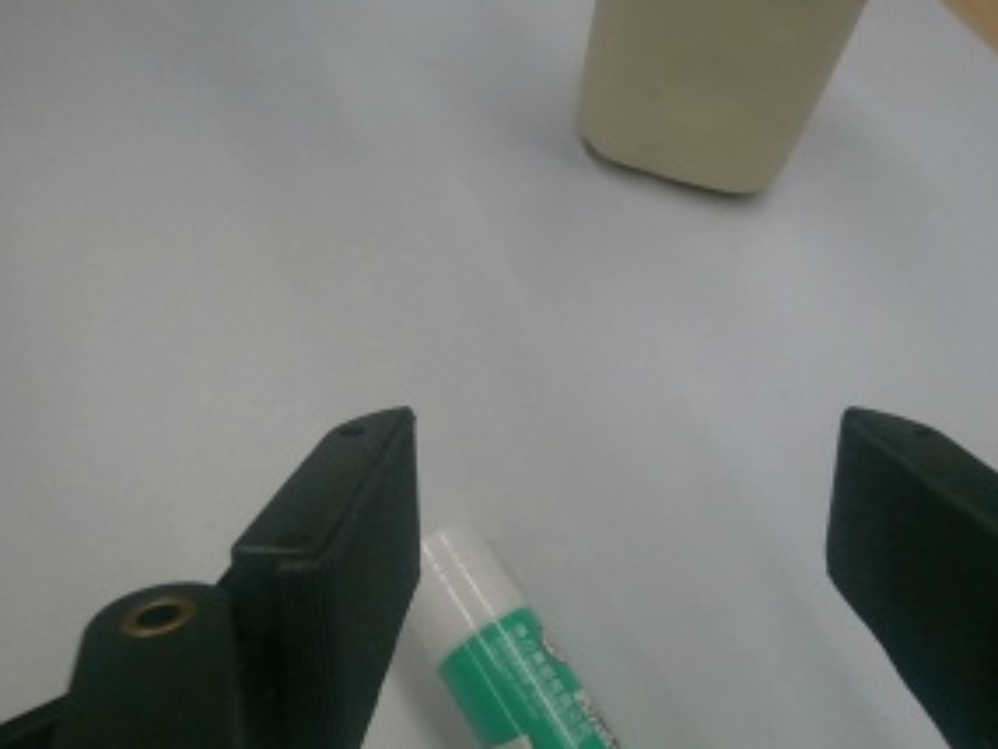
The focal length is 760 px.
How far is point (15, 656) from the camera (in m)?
0.17
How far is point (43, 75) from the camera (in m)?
0.27
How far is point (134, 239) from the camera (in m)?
0.23
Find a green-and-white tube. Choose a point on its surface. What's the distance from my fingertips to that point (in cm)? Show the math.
Where the fingertips would meet: pixel (606, 457), depth ≈ 11.2 cm
Green-and-white tube: pixel (551, 684), depth ≈ 15.9 cm
Ahead = object depth - fingertip depth = 15.9 - 11.2 = 4.7 cm
Right of the fingertips ≈ -0.8 cm
Down from the fingertips ≈ 5.0 cm
Distance = √(ahead² + right² + down²) = √(4.7² + (-0.8)² + 5.0²) = 6.9 cm
